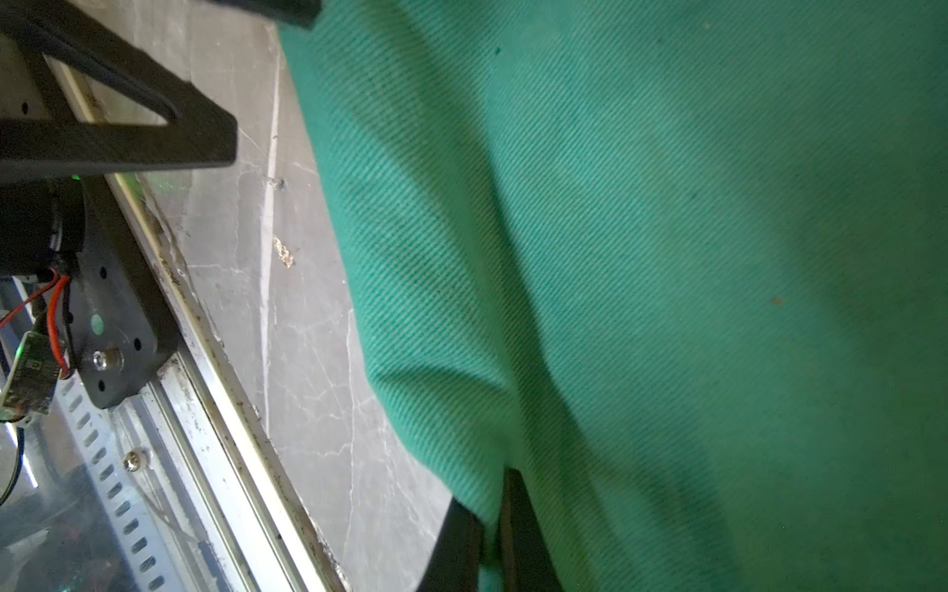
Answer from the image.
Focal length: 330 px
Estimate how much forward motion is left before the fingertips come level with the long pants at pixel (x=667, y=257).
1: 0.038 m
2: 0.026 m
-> 2: 0.026 m
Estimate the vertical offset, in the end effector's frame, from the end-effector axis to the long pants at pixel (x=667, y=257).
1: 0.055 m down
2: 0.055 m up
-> 2: 0.055 m up
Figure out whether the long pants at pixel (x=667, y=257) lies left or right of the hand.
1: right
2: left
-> 1: right
